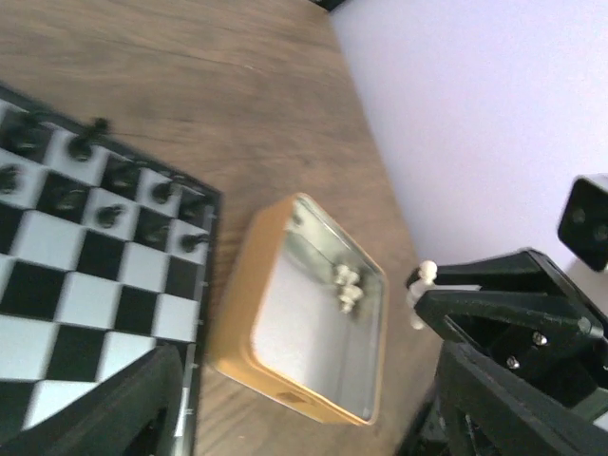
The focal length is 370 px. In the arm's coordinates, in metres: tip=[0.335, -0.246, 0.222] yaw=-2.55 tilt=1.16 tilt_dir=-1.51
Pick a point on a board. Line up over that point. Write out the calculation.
Board: at (108, 232)
Spot straight below the gripper: (50, 396)
Offset right in the picture ≈ 0.006 m
Offset up in the picture ≈ 0.106 m
Picture right, in the arm's axes = (cos(yaw), sin(yaw)) = (cos(-2.55), sin(-2.55)) = (-0.830, -0.558)
Picture up, in the arm's axes = (-sin(yaw), cos(yaw)) = (0.558, -0.830)
Move = offset right * picture right + offset up * picture up = 0.006 * (-0.830, -0.558) + 0.106 * (0.558, -0.830) = (0.054, -0.091) m
Goal = tip + move = (0.335, -0.246) + (0.054, -0.091) = (0.389, -0.337) m
Distance to move = sqrt(0.054^2 + (-0.091)^2) = 0.106 m
Already lined up (within 0.02 m)? 0.106 >= 0.02, so no
